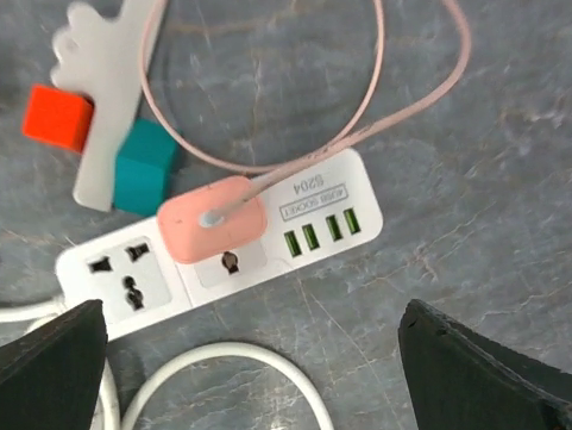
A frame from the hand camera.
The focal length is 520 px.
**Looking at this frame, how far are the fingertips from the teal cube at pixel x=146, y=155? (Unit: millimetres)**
136 mm, roughly.

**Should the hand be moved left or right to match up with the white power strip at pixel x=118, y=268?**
I'd say left.

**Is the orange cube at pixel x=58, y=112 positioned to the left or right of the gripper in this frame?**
left

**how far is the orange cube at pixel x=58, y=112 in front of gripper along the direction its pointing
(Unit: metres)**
About 0.128 m along the axis.

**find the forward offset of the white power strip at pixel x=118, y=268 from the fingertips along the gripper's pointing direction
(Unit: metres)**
Estimated 0.069 m.

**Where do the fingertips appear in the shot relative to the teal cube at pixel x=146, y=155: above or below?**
In the shot, the fingertips are below the teal cube at pixel x=146, y=155.

